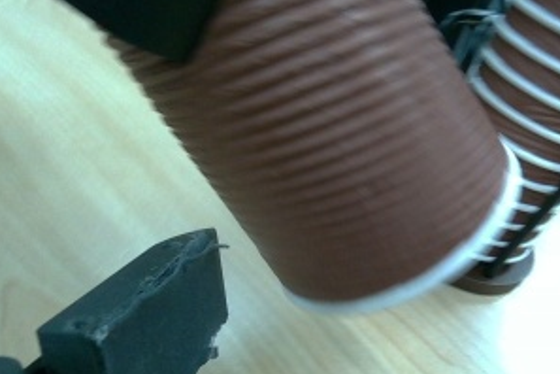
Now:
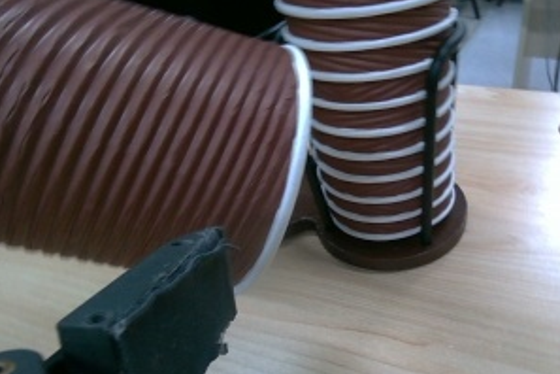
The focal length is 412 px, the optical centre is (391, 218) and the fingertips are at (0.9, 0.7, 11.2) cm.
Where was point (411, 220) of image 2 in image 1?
[494, 248]
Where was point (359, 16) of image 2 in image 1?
out of view
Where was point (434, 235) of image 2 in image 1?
[500, 272]
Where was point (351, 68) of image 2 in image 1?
[545, 87]
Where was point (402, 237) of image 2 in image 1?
[480, 259]
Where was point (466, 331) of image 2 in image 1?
[487, 370]
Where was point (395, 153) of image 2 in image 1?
[525, 183]
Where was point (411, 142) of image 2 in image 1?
[546, 182]
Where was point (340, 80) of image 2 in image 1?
[528, 91]
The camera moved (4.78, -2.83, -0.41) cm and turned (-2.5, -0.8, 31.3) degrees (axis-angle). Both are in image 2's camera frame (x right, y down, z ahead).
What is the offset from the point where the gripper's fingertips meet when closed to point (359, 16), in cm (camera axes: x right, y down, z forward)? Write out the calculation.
Match in image 1: out of view, so can't triangulate
Depth ≈ 17.1 cm
Right of the camera = (x − centre x) × depth ÷ focal length = (359 − 391) × 17.1 ÷ 412 = -1.3 cm
Down from the camera = (y − centre y) × depth ÷ focal length = (16 − 218) × 17.1 ÷ 412 = -8.4 cm
Offset = (right, down, depth) − fingertips = (-1.3, -8.4, 17.1) − (0.9, 0.7, 11.2) = (-2.2, -9.1, 5.9) cm
Between the fingers? no
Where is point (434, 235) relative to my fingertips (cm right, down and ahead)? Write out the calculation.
Match in image 1: (500, 272)
Lens distortion: small
With the camera's turn undone = (500, 272) rotated by (2.5, 0.8, -31.3) degrees = (513, 189)
Shift in x = 513 − 434 = 79 px
Pixels from centre = 513 − 391 = 122 px
Depth = (focal length × move right − pixels from centre × move ahead) ÷ shift = (412 × 4.78 − 122 × (-0.41)) ÷ 79 = (1969.36 − (-50.02)) ÷ 79 = 2019.38 ÷ 79 = 25.6 cm
Right of the camera = (x − centre x) × depth ÷ focal length = (434 − 391) × 25.6 ÷ 412 = 2.7 cm
Down from the camera = (y − centre y) × depth ÷ focal length = (235 − 218) × 25.6 ÷ 412 = 1.1 cm
Offset = (right, down, depth) − fingertips = (2.7, 1.1, 25.6) − (0.9, 0.7, 11.2) = (1.8, 0.4, 14.4) cm
Between the fingers? no
